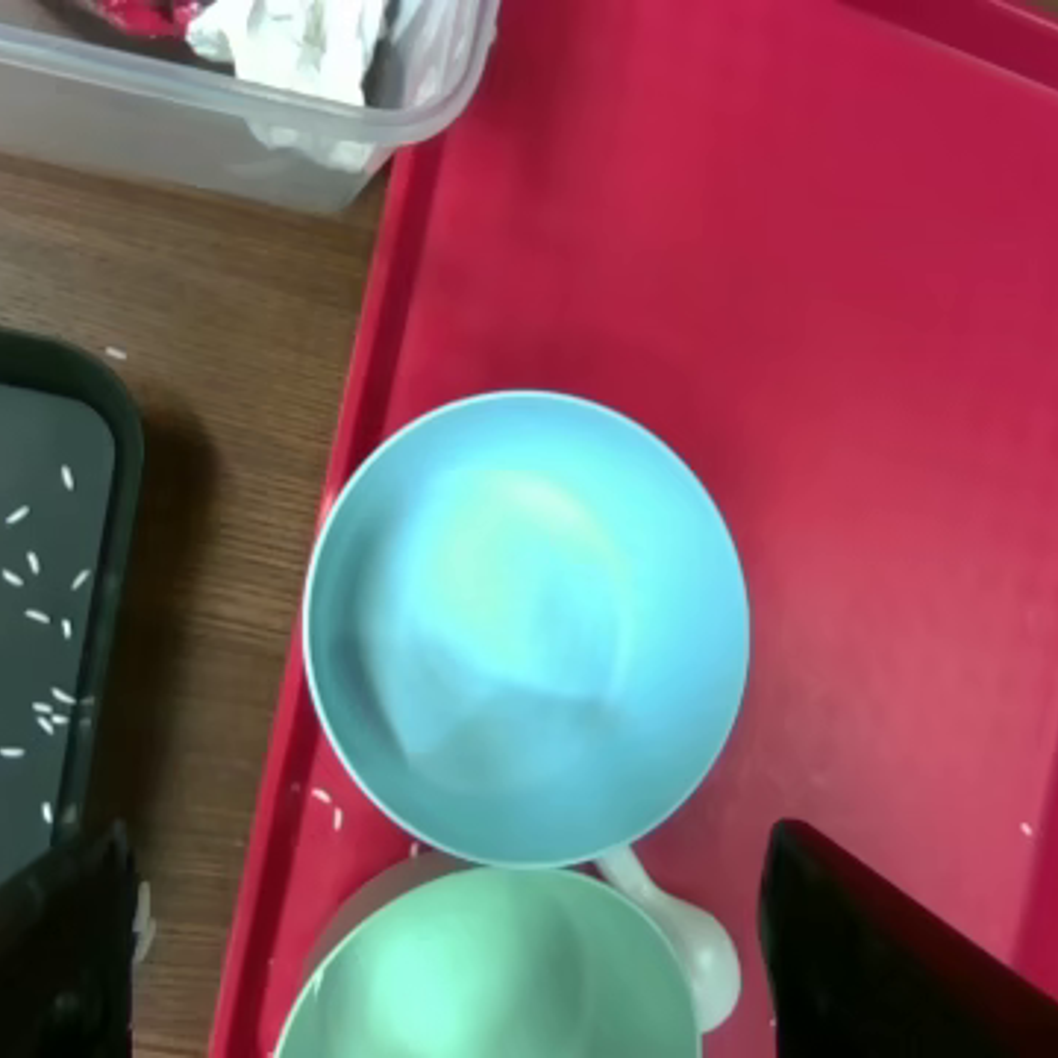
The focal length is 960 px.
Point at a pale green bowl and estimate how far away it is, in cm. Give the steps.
Location: (509, 965)
Endpoints: (321, 962), (674, 962)
Size in the image = 674 − 321 = 353 px
Real size ≈ 9.9 cm
Depth = focal length × real size / size in the image = 960 × 9.9 / 353 = 26.9 cm
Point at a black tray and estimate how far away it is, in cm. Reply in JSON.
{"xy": [27, 409], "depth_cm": 25.7}
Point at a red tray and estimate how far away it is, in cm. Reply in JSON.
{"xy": [839, 230], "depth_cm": 31.8}
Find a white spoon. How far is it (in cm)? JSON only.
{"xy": [695, 924], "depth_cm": 31.1}
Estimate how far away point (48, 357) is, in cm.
22.7
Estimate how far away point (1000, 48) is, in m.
0.325
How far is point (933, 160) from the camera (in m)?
0.326
